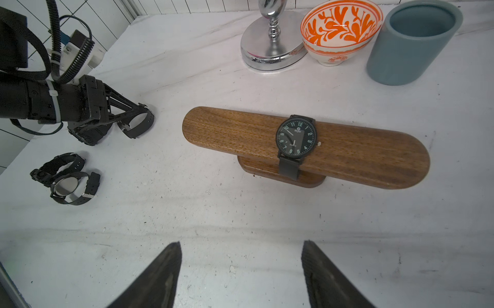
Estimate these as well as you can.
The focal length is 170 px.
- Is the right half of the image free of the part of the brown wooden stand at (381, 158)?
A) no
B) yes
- A) no
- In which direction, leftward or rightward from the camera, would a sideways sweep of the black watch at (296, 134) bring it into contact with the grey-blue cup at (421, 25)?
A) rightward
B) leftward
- A) rightward
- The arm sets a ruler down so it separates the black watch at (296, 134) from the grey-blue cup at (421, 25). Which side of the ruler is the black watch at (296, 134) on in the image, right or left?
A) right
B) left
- B) left
